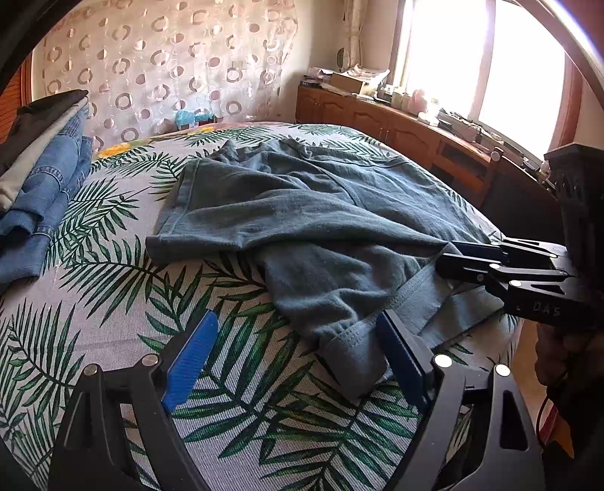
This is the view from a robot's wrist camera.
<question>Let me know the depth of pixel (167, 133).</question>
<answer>About 1527 mm</answer>
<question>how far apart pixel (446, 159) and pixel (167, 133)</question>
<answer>About 1998 mm</answer>
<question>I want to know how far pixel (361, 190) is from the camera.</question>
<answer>About 220 mm</answer>
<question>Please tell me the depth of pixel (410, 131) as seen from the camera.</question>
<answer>About 1101 mm</answer>
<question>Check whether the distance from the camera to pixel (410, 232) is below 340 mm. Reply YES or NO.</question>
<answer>YES</answer>
